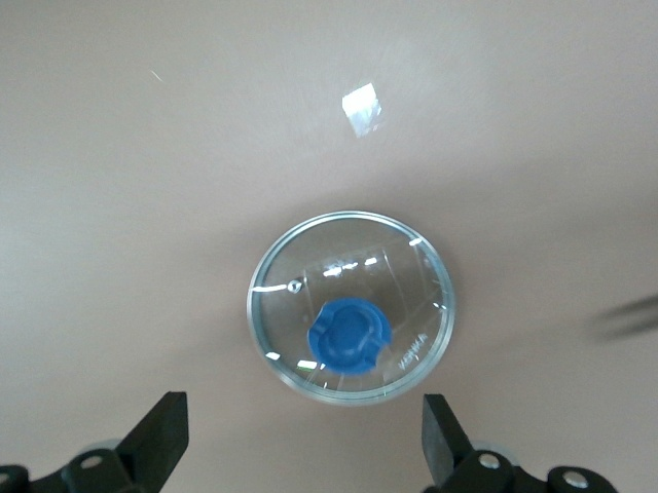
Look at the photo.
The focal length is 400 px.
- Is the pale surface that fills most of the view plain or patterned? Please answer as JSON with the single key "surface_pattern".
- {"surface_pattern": "plain"}
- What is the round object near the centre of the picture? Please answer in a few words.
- A clear lid with a blue knob
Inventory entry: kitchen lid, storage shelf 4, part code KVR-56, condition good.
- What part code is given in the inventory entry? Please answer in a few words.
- KVR-56
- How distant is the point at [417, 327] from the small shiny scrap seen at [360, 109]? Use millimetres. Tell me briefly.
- Just about 185 mm.
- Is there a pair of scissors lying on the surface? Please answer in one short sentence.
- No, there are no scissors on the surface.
